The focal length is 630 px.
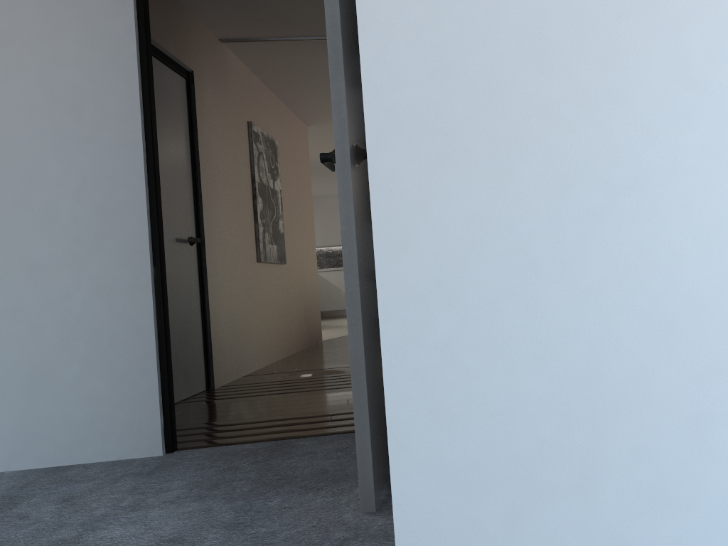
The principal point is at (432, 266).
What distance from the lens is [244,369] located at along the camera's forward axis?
465cm

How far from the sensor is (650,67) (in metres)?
1.05

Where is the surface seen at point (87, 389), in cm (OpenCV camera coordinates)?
(-132, 47, 240)

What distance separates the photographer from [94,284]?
2.41m

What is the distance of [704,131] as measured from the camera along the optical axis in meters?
1.04

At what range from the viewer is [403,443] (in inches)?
41.4

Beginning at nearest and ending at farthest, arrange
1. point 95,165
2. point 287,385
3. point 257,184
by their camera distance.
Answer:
1. point 95,165
2. point 287,385
3. point 257,184

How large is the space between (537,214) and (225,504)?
132cm

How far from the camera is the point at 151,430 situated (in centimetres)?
242

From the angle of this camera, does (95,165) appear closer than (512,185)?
No

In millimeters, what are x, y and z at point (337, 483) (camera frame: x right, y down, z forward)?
(-294, 665, 1922)

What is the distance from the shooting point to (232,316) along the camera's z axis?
14.7 feet

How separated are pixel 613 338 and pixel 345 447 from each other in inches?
60.9

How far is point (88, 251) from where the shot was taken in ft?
7.92

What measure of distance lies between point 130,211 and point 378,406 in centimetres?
134

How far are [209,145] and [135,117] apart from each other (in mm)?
1897

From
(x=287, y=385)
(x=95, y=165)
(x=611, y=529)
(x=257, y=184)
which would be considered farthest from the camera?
(x=257, y=184)

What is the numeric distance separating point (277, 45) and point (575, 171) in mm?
4328

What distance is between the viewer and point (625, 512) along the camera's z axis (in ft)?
3.39

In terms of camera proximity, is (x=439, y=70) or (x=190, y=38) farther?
(x=190, y=38)

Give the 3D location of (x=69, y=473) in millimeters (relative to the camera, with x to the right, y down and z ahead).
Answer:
(-1312, 747, 2256)

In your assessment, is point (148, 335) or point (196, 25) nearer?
point (148, 335)

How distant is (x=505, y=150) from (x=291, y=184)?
5610 millimetres
